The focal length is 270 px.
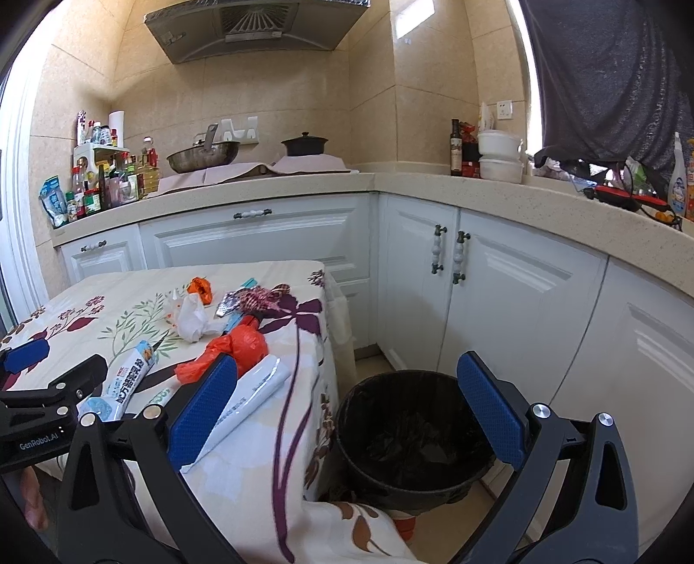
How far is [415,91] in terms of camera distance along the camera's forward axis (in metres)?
0.831

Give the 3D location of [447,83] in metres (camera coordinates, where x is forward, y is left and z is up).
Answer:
(0.850, -0.424, 0.833)

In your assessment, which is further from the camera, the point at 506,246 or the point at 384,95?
the point at 384,95

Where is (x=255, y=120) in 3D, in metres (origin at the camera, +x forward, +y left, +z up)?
(1.033, 0.429, 0.740)

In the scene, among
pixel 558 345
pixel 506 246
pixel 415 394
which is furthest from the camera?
pixel 415 394

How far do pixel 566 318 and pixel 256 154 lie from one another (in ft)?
4.439

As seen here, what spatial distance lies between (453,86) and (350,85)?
580 millimetres

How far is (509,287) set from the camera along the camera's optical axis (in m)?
0.430

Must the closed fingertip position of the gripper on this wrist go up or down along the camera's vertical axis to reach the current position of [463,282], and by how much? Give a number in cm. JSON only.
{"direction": "up", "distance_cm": 3.1}

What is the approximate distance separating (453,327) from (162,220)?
34.66 inches

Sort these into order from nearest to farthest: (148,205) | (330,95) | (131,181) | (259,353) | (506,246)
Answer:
(259,353) → (506,246) → (148,205) → (131,181) → (330,95)

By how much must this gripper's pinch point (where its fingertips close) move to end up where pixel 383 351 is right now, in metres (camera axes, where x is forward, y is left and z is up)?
(0.941, -0.144, -0.260)

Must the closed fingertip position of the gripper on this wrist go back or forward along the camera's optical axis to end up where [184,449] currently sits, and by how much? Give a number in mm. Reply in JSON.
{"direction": "back", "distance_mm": 69}

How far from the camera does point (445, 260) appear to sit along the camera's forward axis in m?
0.603

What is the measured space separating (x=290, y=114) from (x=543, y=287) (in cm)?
131.1

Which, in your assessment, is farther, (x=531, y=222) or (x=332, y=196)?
(x=332, y=196)

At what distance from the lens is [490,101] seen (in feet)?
2.819

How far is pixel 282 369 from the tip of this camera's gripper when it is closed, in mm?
119

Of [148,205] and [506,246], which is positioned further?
[148,205]

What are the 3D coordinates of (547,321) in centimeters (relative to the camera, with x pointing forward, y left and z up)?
(35.0, -33.2, -7.0)

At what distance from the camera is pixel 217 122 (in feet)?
3.408

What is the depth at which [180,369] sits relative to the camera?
0.626ft

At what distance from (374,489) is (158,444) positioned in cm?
33.0

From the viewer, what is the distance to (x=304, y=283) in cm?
45.1

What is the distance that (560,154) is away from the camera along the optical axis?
23.53 inches

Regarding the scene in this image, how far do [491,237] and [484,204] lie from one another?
0.068 meters

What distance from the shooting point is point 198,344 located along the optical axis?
285 mm
